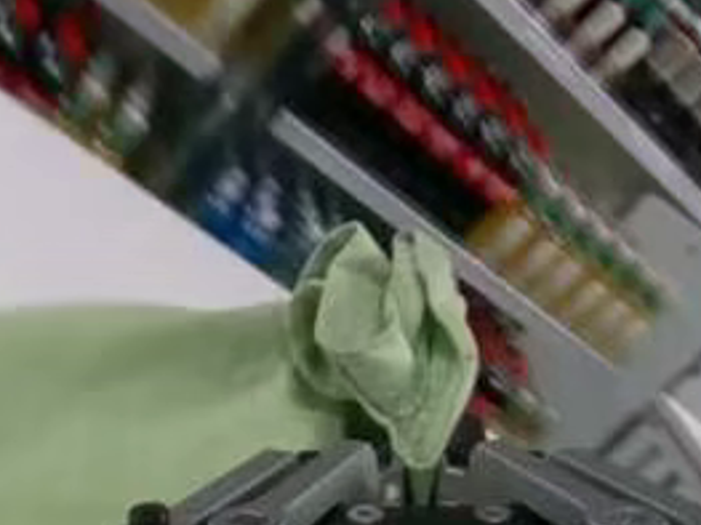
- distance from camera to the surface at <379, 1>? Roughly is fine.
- 1.2 metres
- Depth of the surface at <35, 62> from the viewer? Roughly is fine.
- 1.2 metres
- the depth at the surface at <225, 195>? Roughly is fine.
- 1.4 metres
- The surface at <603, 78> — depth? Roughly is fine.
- 1.5 metres
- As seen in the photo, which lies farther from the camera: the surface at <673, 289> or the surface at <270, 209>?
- the surface at <673, 289>
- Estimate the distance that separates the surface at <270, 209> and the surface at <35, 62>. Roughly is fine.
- 0.4 metres
